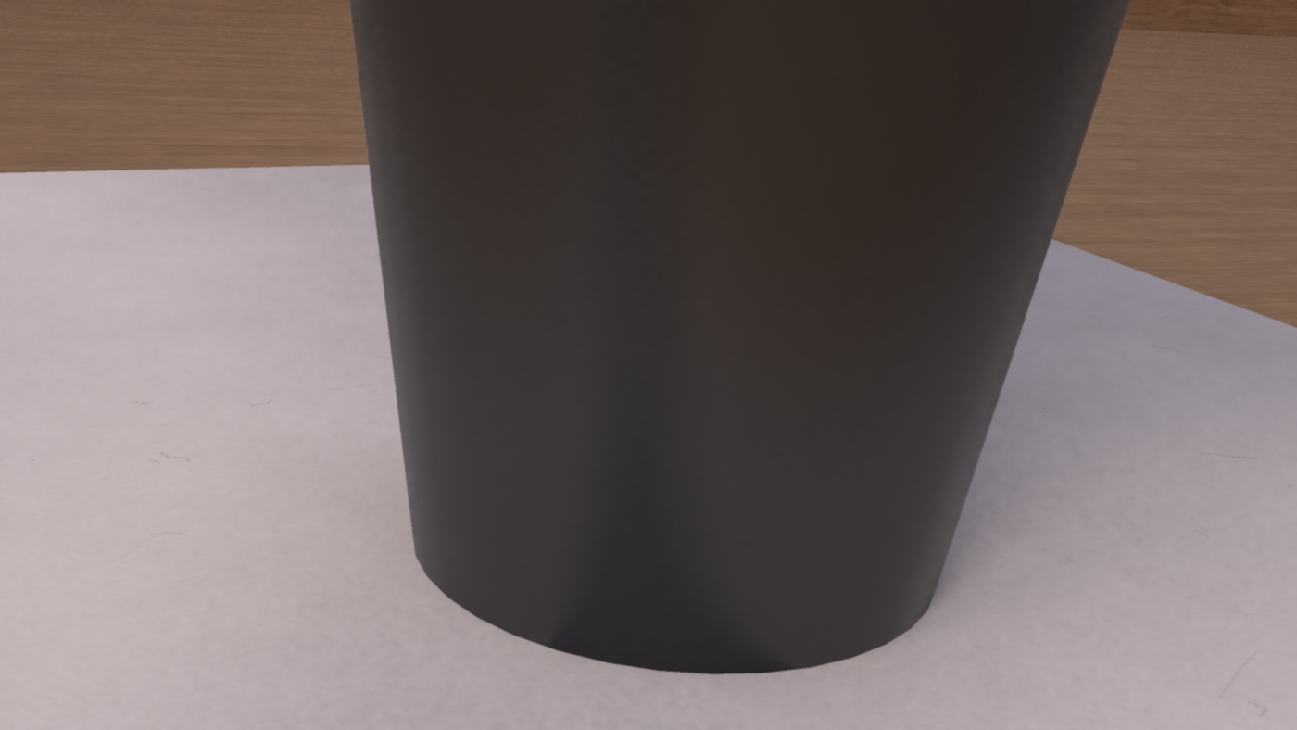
> If I'm looking through this camera, how far away is the spot at pixel 816,64? In cm, please. Number only.
12
> Can you see whether the spot at pixel 1032,32 or the spot at pixel 1041,603 is farther from the camera?
spot at pixel 1041,603
> the spot at pixel 772,106 or the spot at pixel 739,637 nearer to camera
spot at pixel 772,106
> Is the distance from the camera to the spot at pixel 1078,466 greater than the distance to the spot at pixel 532,660? Answer yes or no.
Yes
> I need the actual distance from the spot at pixel 739,637 to the spot at pixel 816,64, not the on-screen one. In cm, please. Number only.
5
